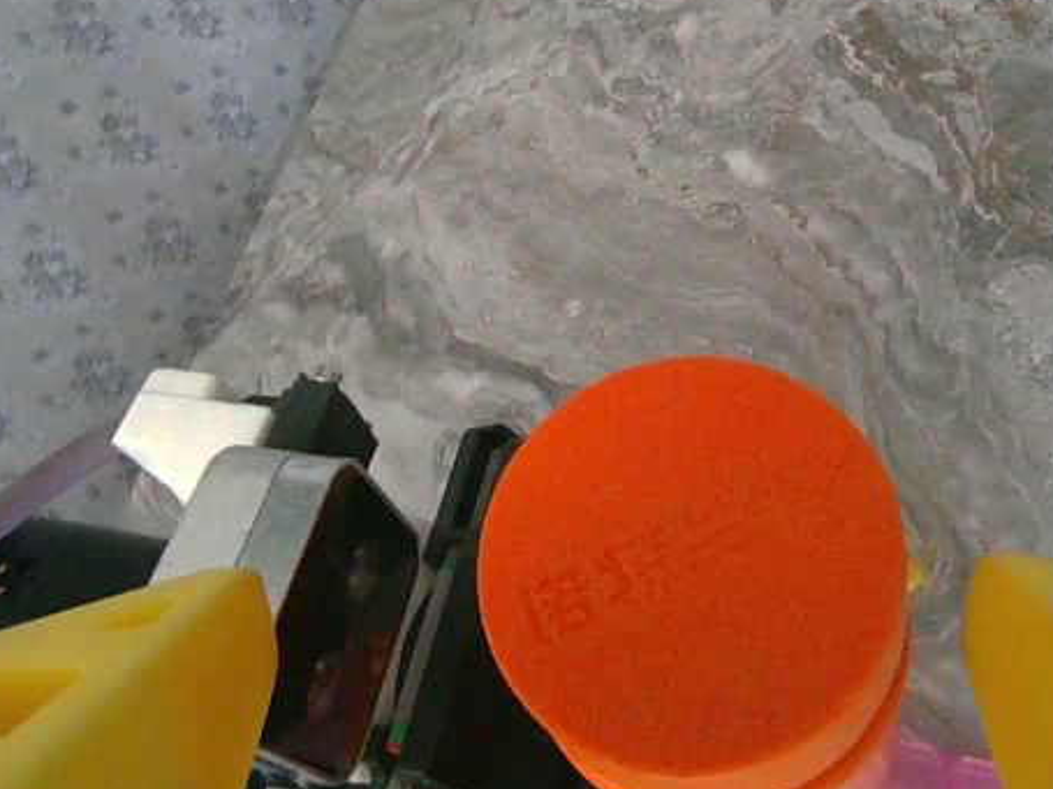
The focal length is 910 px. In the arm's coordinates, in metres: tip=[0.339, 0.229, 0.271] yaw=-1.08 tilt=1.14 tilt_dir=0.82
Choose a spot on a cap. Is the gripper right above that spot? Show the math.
Cap: at (686, 551)
Spot straight below the gripper: (625, 607)
Gap right in the image ≈ 0.005 m
Gap up in the image ≈ 0.005 m
Image right, in the arm's axes = (cos(yaw), sin(yaw)) = (cos(-1.08), sin(-1.08)) = (0.471, -0.882)
Image up, in the arm's axes = (-sin(yaw), cos(yaw)) = (0.882, 0.471)
Move = gap right · image right + gap up · image up = 0.005 · (0.471, -0.882) + 0.005 · (0.882, 0.471) = (0.007, -0.002) m
New position = tip + move = (0.339, 0.229) + (0.007, -0.002) = (0.346, 0.227) m
Length of the move = √(0.007² + (-0.002)²) = 0.007 m
Lined up (within 0.02 m)? 0.007 < 0.02, so yes
